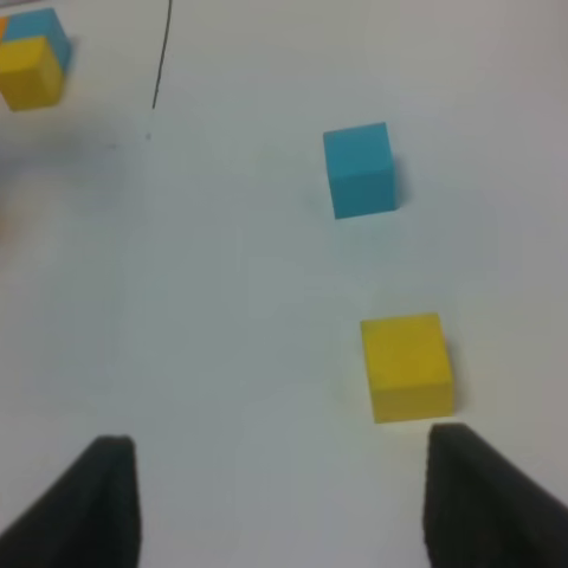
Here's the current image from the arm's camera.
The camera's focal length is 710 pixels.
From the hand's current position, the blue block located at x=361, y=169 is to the right.
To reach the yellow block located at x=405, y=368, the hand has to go right.
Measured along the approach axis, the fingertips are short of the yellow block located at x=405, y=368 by 0.213 m.
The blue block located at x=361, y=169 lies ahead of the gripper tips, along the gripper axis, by 0.326 m.
